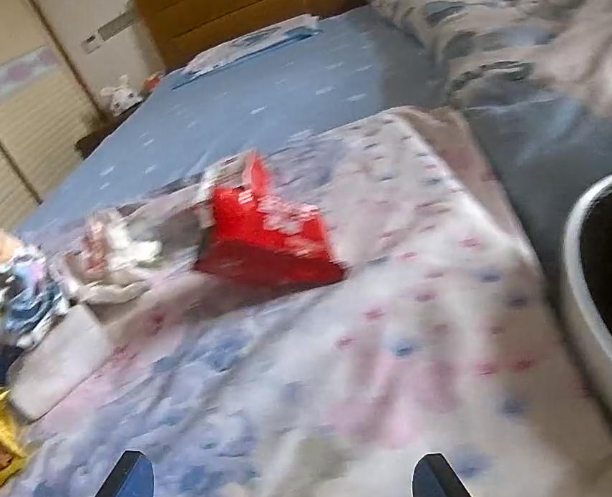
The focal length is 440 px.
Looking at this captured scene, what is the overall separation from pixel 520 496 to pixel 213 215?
0.186 metres

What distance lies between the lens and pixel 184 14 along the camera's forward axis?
2.026 m

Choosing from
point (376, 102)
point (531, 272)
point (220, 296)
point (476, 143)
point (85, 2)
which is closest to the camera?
point (531, 272)

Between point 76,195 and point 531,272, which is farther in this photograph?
point 76,195

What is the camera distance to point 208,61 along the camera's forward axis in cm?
183.9

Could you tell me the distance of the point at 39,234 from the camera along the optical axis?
765 mm

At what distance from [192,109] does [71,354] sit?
1147mm

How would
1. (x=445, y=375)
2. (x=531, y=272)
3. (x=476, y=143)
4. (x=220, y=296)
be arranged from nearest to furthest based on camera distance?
(x=445, y=375) → (x=531, y=272) → (x=220, y=296) → (x=476, y=143)

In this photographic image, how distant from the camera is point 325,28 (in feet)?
5.585

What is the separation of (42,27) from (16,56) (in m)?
0.347

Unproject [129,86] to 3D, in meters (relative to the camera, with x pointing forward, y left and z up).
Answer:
(2.322, 0.988, 0.991)

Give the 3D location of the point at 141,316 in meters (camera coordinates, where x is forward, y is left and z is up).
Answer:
(0.288, 0.114, -0.045)

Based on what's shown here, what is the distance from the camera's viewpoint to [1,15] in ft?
5.726

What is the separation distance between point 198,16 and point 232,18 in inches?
7.07

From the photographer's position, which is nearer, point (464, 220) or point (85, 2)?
point (464, 220)

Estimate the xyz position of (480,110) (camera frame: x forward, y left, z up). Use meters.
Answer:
(0.338, -0.144, 0.120)

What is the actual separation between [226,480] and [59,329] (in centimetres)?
17.3

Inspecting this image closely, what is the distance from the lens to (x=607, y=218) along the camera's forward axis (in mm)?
197

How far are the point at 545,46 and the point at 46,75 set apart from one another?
2510 mm

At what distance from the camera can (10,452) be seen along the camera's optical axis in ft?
0.689

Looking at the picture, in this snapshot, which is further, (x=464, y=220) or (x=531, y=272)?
(x=464, y=220)

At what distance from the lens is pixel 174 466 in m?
0.173

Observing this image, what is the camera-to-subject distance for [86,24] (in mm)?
2097
